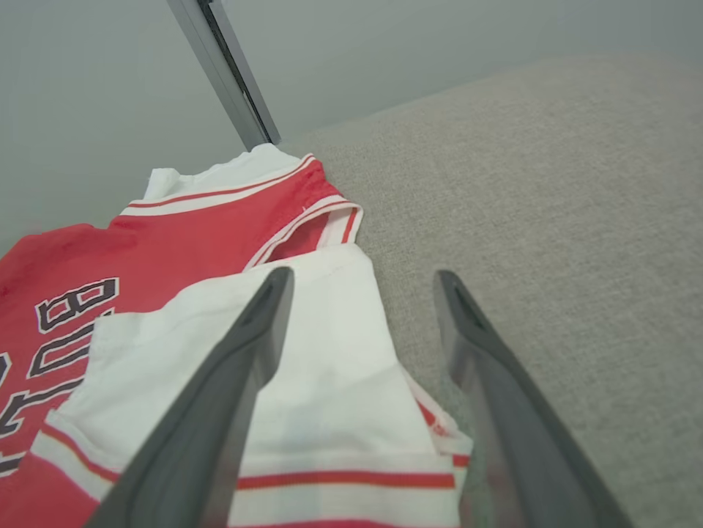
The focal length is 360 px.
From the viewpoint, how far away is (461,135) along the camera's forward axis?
0.249 metres

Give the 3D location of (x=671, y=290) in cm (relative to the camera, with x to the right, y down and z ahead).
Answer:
(12.3, 1.0, 13.0)

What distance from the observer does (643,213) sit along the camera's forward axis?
0.519 ft

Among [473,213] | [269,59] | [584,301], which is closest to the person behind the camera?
[584,301]

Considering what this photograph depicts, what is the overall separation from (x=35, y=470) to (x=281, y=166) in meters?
0.222

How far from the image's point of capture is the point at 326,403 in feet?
0.421

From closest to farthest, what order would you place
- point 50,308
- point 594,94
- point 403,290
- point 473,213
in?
1. point 403,290
2. point 473,213
3. point 50,308
4. point 594,94

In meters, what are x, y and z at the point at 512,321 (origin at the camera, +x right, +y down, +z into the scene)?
(0.063, 0.023, 0.139)

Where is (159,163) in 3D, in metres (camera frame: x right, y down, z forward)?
(-0.341, -0.178, 0.646)

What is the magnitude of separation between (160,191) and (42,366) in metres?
0.152

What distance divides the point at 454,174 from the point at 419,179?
0.071 ft

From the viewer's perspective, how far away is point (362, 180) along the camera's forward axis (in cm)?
23.9

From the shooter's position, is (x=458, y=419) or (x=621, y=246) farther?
(x=621, y=246)

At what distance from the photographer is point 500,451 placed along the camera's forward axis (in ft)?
0.207

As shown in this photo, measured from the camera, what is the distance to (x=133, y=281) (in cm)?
21.6

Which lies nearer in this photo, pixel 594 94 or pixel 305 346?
pixel 305 346

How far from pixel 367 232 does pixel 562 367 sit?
11.3cm

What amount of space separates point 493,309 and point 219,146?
0.614 metres

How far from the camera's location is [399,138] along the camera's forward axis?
10.79 inches

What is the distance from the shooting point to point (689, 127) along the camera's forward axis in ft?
0.636

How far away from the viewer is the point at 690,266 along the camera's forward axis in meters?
0.134
